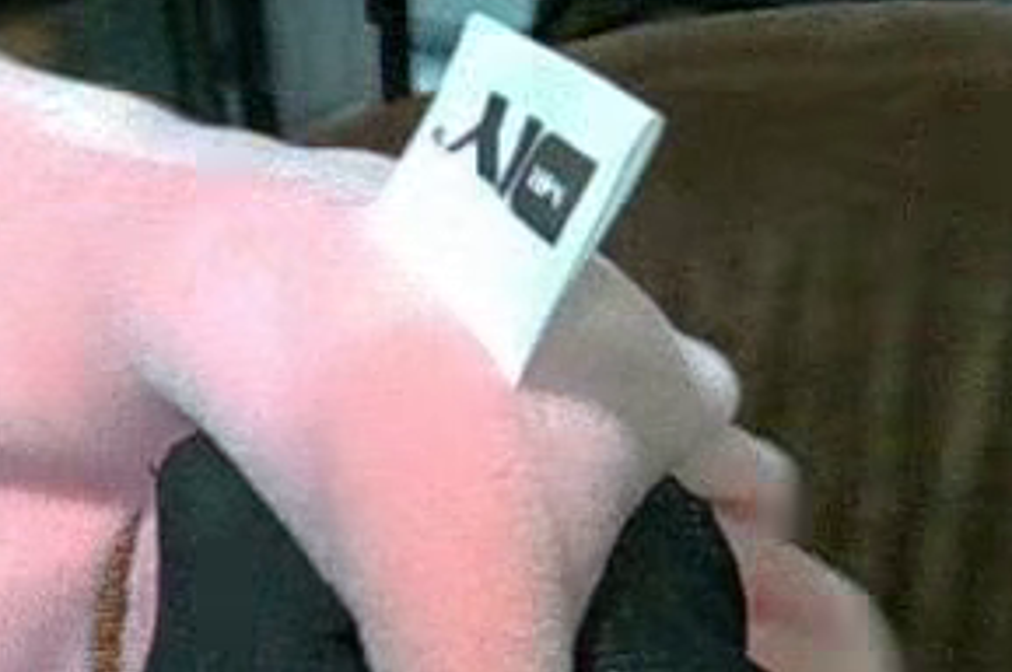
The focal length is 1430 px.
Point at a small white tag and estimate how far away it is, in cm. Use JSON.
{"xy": [523, 176], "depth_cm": 7.1}
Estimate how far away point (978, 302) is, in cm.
61.5
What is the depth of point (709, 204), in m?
0.683
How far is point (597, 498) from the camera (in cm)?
6.9
